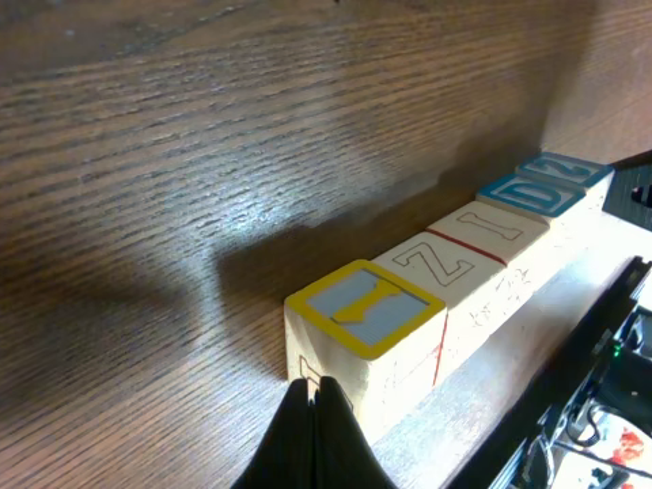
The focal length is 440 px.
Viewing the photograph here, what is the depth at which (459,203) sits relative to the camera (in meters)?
0.152

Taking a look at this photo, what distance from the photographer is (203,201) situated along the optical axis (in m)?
0.082

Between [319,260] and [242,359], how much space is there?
0.031 metres

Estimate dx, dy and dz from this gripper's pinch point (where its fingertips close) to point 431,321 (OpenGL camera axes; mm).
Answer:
(26, 17, -4)

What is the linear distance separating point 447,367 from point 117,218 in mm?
87

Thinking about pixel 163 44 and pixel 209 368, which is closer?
pixel 163 44

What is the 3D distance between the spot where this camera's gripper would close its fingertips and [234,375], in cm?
2.2

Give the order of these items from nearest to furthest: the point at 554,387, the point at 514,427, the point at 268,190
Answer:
1. the point at 268,190
2. the point at 514,427
3. the point at 554,387

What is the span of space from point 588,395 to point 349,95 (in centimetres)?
40.7

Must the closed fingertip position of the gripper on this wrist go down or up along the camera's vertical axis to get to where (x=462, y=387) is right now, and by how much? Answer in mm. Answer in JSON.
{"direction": "down", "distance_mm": 42}

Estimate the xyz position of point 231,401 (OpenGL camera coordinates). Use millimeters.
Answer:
(-23, -39, -108)

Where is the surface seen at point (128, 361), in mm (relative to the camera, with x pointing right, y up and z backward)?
(-38, -22, -83)

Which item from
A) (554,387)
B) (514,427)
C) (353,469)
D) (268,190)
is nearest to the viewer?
(353,469)

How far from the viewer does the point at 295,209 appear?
0.326ft

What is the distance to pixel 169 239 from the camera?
0.262 feet

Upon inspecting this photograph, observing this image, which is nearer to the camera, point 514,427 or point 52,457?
point 52,457

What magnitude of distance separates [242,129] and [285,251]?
0.102ft

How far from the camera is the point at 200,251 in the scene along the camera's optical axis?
0.086 m

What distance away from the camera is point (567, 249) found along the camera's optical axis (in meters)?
0.160

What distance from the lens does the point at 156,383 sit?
0.090 metres

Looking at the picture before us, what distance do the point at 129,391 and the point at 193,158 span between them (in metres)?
0.048

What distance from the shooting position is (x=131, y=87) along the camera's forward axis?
0.066 meters

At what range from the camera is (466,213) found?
0.148m

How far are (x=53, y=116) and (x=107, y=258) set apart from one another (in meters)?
0.024

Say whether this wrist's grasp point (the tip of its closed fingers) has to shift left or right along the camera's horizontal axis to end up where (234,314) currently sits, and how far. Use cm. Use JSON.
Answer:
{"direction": "left", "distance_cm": 1.8}

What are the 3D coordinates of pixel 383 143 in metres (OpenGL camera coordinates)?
(0.015, 0.026, -0.112)
